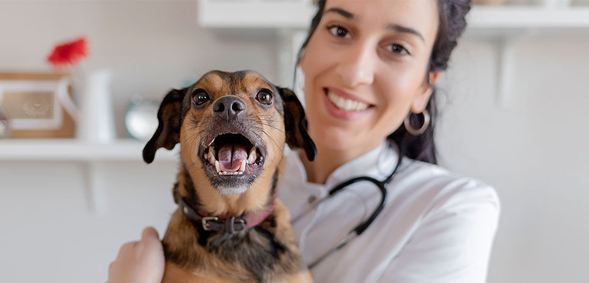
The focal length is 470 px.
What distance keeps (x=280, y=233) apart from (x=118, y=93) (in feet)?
5.32

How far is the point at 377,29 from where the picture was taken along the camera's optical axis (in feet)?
3.64

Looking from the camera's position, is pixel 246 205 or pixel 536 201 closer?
pixel 246 205

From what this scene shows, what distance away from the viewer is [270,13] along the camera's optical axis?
188 centimetres

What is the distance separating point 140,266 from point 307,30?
1.25 meters

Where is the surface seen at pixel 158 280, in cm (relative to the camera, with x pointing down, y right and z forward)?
(28, -27, 94)

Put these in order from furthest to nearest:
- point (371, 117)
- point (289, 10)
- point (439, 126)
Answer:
point (439, 126) > point (289, 10) > point (371, 117)

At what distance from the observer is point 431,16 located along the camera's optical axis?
3.81 feet

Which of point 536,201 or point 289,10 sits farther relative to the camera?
point 536,201

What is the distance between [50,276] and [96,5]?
1425mm

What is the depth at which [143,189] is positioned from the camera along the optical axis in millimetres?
2414

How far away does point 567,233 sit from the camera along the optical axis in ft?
7.84

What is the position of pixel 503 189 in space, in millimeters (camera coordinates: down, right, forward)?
(244, 1073, 2398)

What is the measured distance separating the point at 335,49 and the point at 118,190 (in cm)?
168

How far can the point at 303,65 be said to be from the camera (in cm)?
131

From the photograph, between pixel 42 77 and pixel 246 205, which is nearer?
pixel 246 205

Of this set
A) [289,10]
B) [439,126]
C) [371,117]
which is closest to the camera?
[371,117]

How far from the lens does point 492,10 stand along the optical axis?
188 cm

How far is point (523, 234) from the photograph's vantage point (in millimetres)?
2393

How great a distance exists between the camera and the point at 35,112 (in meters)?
2.21

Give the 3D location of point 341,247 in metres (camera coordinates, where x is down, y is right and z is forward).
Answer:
(0.27, 0.12, 1.17)

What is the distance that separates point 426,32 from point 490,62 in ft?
4.53

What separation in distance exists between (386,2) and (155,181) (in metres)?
1.70
